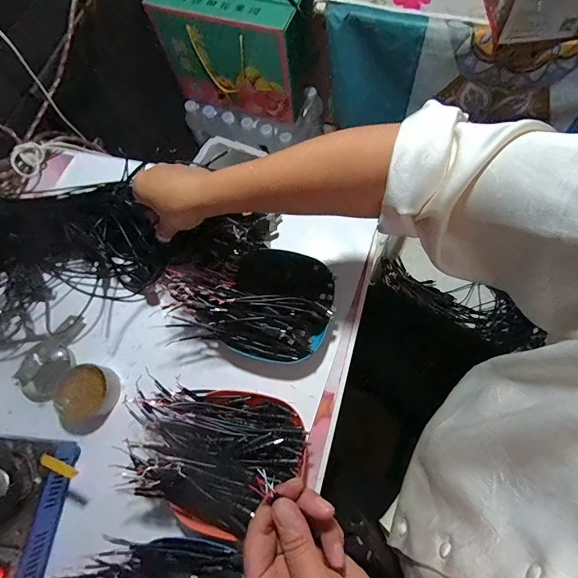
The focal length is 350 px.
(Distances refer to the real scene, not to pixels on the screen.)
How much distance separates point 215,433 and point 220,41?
0.801 m

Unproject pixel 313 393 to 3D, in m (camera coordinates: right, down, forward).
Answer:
(0.031, 0.124, 0.412)

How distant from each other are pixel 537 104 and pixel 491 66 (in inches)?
5.30

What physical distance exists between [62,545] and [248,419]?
22.9 centimetres

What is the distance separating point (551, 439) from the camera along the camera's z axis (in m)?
0.199

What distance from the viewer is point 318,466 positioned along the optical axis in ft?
1.271

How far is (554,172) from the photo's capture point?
0.204m

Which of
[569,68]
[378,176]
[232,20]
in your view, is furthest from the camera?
[232,20]

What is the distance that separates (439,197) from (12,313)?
530mm

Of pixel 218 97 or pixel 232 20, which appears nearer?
pixel 232 20

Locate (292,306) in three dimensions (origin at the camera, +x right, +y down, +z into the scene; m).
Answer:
(0.006, 0.022, 0.412)

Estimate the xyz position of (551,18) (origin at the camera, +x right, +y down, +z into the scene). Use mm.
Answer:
(390, -399, 493)

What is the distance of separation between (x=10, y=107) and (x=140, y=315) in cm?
39.1

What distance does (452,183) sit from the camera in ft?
0.808

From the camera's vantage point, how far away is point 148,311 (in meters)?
0.478

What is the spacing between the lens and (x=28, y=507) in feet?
1.225

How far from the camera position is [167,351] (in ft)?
1.505

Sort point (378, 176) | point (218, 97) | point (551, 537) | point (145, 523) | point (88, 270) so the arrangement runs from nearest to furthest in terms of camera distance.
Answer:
point (551, 537)
point (378, 176)
point (145, 523)
point (88, 270)
point (218, 97)

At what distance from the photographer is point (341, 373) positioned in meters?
0.417

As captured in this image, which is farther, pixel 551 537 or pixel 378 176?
pixel 378 176

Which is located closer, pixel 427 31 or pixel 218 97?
pixel 427 31

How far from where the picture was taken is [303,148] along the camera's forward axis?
305 millimetres

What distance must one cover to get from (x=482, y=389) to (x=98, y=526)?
1.390ft
